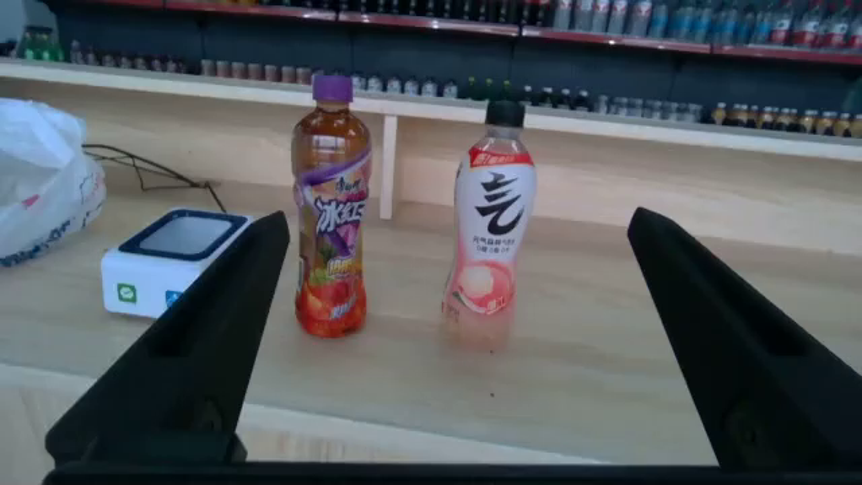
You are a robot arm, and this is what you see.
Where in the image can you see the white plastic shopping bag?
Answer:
(43, 182)
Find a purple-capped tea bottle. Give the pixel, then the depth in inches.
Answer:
(332, 204), 13 inches
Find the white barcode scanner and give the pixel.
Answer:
(174, 259)
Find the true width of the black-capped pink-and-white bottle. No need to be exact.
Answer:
2 inches
